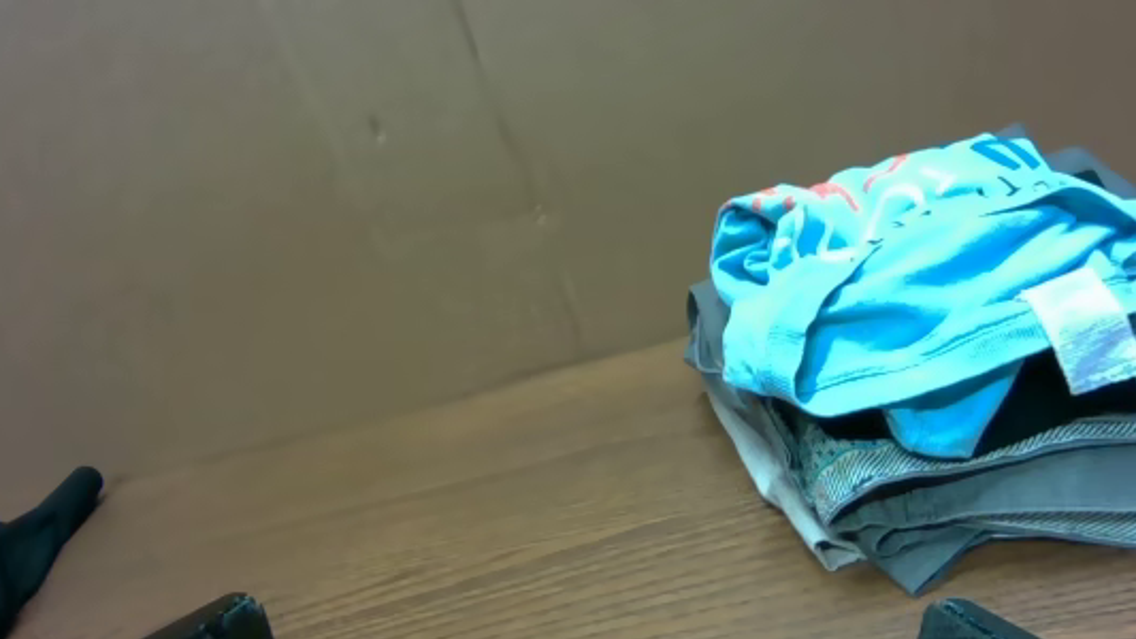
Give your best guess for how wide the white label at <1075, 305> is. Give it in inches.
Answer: 1.1 inches wide.
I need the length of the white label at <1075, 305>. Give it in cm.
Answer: It's about 4.5 centimetres long.
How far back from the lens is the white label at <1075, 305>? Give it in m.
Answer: The camera is 0.264 metres from the white label at <1075, 305>.
